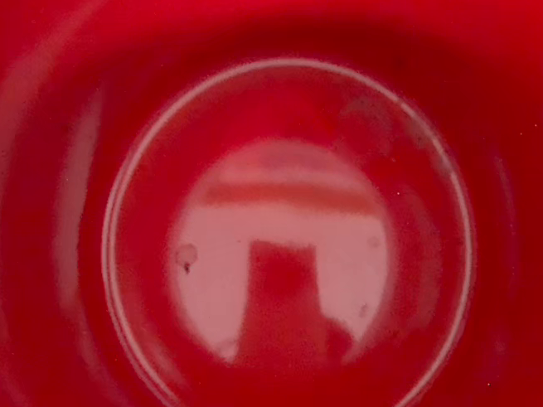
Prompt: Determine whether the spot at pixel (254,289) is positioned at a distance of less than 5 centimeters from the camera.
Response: no

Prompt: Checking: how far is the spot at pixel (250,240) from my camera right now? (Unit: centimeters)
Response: 11.4

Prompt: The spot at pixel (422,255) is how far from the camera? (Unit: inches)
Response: 4.5

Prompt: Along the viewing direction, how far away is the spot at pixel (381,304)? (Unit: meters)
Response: 0.112

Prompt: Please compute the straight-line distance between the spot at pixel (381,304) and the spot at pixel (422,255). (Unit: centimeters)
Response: 1.3

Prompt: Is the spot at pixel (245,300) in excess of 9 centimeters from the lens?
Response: yes

